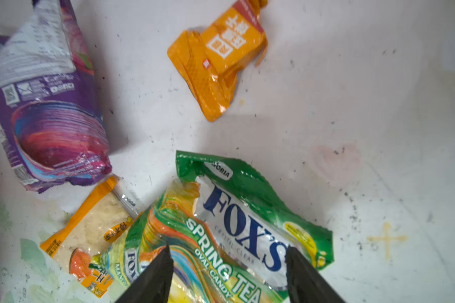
**Is the purple grape pouch closer to the image's left edge than to its right edge?**
Yes

**Mirror this picture across its vertical midline: is the purple grape pouch now left or right of centre?**
Right

